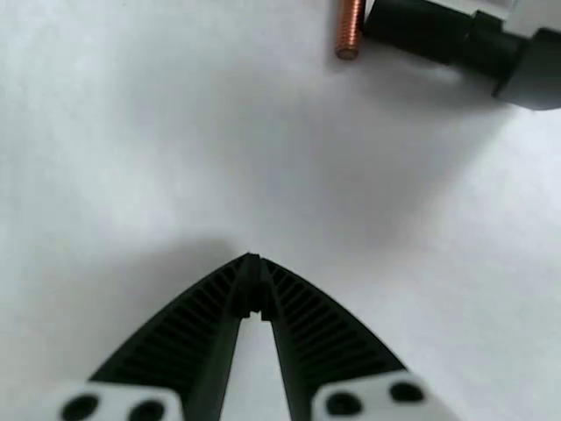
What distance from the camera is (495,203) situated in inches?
5.89

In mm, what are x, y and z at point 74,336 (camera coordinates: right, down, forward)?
(-75, 45, 144)

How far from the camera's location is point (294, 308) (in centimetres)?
10.5

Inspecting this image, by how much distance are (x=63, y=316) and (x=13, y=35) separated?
0.361 ft

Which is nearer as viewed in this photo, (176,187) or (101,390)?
(101,390)

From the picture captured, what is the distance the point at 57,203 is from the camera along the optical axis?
0.483ft

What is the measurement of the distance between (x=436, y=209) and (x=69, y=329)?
0.143 m

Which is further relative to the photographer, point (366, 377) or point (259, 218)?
point (259, 218)

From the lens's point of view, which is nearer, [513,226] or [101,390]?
[101,390]

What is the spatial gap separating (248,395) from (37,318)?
0.083 m

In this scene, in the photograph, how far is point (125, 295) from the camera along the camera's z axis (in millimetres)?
143

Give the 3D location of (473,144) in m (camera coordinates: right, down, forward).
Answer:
(0.075, -0.026, 0.153)

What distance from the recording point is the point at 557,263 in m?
0.146

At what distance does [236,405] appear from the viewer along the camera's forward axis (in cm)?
14.0

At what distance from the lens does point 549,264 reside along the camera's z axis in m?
0.146

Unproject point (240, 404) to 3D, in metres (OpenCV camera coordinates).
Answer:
(-0.014, 0.067, 0.137)

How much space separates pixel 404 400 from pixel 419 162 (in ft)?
0.332

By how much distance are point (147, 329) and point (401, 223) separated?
3.89 inches

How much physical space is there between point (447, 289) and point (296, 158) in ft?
0.243

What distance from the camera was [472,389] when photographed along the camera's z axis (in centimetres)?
14.2

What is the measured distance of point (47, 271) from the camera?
0.148m
